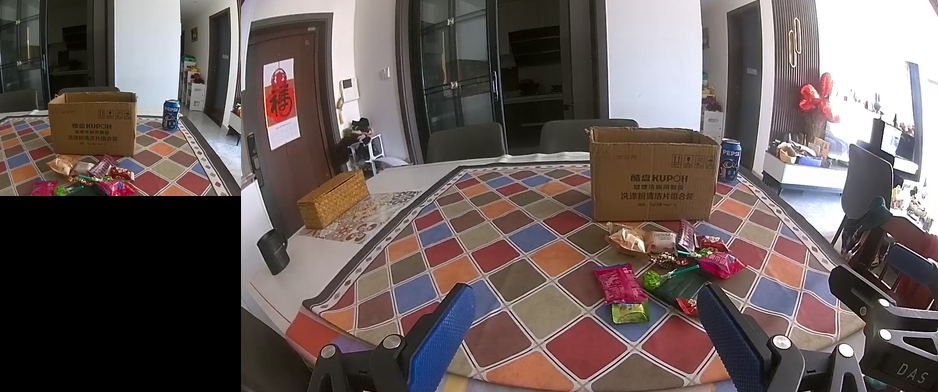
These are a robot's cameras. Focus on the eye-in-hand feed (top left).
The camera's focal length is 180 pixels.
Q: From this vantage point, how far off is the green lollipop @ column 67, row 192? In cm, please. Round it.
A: 29 cm.
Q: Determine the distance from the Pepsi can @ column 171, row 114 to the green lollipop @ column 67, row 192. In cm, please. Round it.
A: 47 cm.
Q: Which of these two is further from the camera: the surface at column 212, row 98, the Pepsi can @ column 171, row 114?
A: The surface at column 212, row 98.
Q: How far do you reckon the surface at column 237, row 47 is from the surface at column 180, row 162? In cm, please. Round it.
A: 254 cm.
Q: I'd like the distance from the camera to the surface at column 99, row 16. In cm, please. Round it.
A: 172 cm.
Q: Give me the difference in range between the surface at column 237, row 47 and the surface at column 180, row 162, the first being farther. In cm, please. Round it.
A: 175 cm.
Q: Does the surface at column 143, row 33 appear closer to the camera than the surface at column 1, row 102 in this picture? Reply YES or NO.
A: NO.
